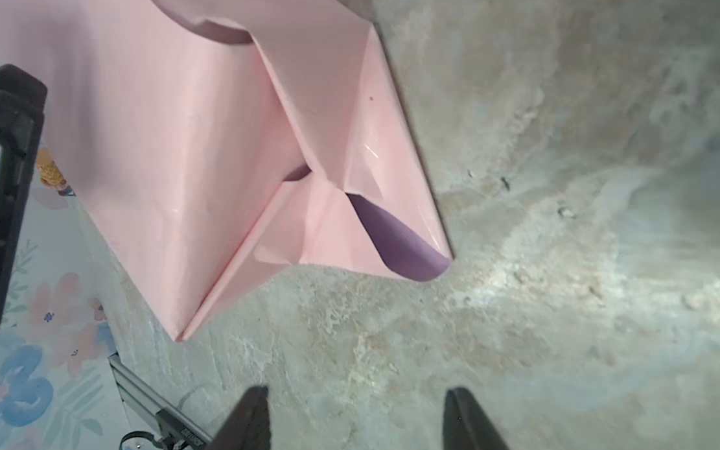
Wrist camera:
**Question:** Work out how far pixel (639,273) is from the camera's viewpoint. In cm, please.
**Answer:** 13cm

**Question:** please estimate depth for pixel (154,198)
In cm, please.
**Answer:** 16cm

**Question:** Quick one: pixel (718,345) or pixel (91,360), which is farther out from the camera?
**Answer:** pixel (91,360)

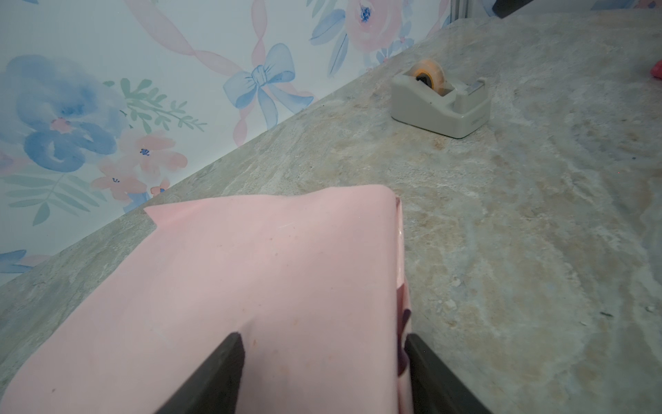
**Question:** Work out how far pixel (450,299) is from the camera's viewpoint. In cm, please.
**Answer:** 16cm

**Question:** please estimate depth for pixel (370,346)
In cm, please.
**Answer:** 8cm

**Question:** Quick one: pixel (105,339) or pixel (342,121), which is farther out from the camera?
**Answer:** pixel (342,121)

